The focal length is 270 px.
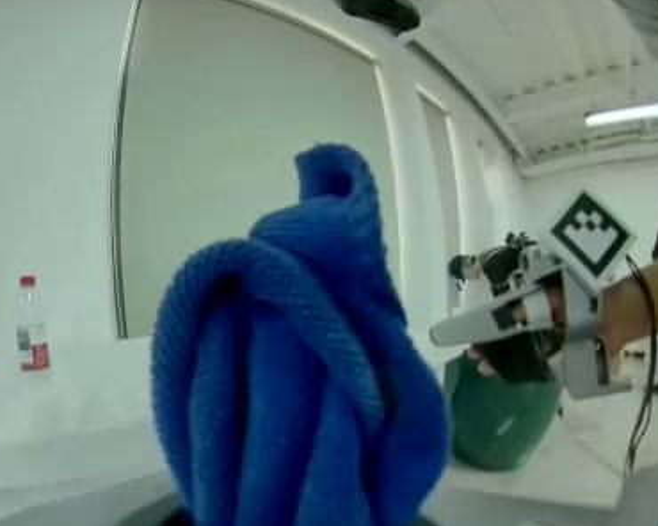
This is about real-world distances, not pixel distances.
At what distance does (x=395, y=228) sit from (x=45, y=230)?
1.677m

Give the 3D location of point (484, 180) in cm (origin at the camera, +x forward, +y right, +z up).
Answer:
(280.3, 164.1, 89.8)

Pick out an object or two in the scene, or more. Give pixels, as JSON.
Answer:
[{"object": "green bin", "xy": [505, 411]}, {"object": "red-capped water bottle", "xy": [32, 324]}, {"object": "cloth", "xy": [294, 398]}]

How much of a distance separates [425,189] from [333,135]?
2.115 ft

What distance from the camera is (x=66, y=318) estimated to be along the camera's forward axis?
1.479ft

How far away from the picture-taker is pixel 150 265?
2.554 feet

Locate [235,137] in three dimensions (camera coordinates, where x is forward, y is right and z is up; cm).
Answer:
(106.4, -36.3, 54.0)

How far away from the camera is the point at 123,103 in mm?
772

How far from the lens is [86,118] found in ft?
1.791

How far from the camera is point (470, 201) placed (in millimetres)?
2482

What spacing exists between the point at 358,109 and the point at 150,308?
1.614 meters

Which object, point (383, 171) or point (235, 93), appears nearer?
point (235, 93)

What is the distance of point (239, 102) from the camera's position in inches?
43.22

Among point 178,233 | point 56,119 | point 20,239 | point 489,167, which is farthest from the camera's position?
point 489,167

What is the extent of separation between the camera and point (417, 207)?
170.1 cm

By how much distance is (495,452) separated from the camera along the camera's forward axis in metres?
1.051

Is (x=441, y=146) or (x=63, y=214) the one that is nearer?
(x=63, y=214)

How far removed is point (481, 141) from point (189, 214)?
3266mm
